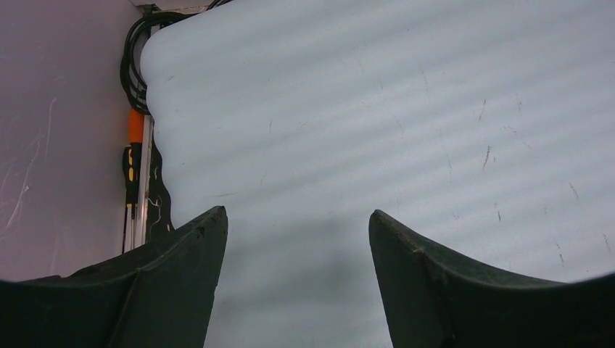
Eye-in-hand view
1. What's the range from the camera to the spot at <517, 212>?
The distance between the lens and the spot at <517, 212> is 6.9 in.
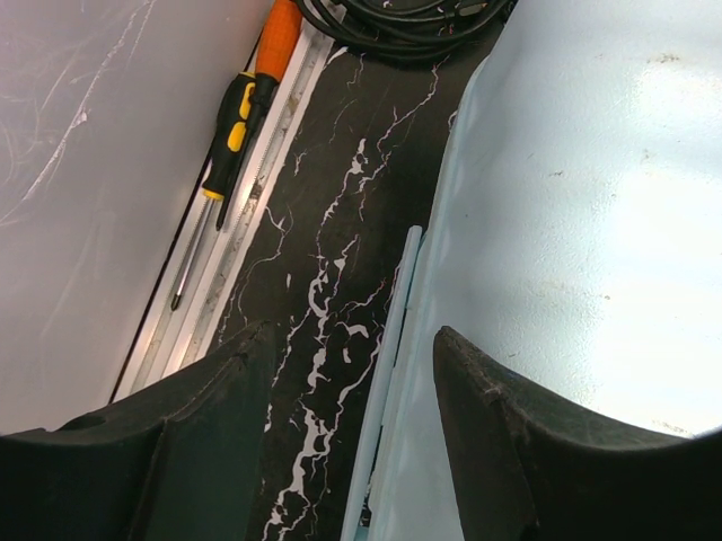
2. What's the range from the camera to the spot at <93, 141>?
The distance between the lens and the spot at <93, 141> is 9.7 in.
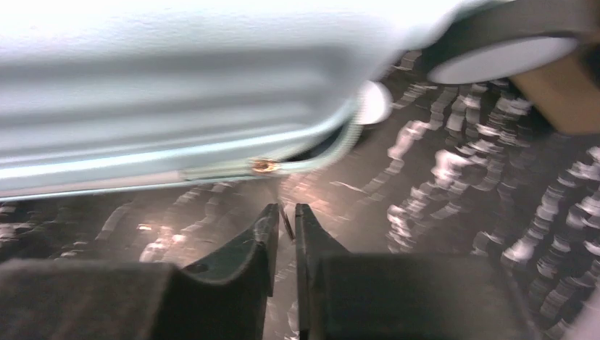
3. What's the range from the camera to the spot at <190, 177>?
The distance between the lens and the spot at <190, 177> is 7.1 in.
